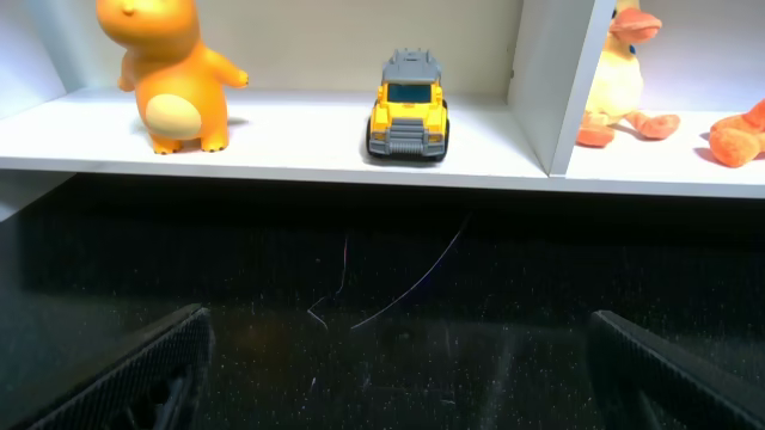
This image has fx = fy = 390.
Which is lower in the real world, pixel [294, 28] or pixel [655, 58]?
pixel [655, 58]

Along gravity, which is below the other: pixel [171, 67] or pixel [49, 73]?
pixel [49, 73]

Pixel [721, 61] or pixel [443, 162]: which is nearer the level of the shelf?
pixel [443, 162]

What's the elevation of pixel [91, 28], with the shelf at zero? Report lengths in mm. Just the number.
67

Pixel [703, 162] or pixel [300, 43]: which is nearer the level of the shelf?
pixel [703, 162]

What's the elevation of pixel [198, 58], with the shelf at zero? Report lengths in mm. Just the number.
75

